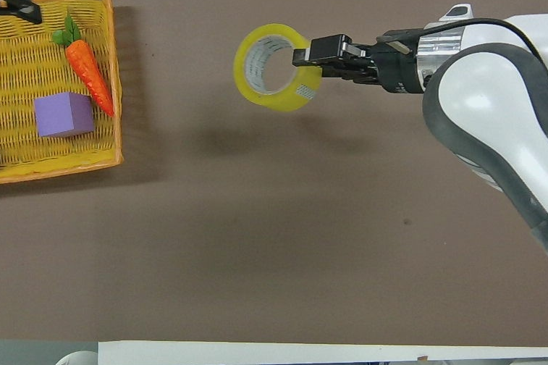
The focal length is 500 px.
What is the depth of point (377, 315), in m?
0.82
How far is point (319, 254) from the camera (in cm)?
83.4
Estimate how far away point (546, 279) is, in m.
0.83
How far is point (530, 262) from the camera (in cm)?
83.8
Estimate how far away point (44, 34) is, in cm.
85.3
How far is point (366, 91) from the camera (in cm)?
85.5
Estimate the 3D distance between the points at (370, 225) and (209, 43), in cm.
41.9
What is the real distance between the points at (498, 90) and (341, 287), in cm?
56.3
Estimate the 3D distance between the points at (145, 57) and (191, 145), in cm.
17.3
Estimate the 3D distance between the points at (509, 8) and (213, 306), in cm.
71.8
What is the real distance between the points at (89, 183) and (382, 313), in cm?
53.6
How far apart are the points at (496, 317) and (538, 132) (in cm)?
58.6
